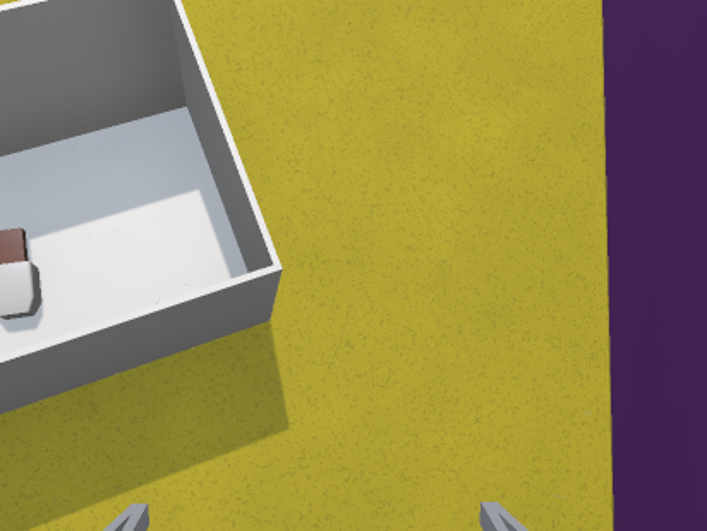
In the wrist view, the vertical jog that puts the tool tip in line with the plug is 1.7 in up.
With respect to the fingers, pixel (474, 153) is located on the right.
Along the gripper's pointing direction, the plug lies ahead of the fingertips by 4.7 in.
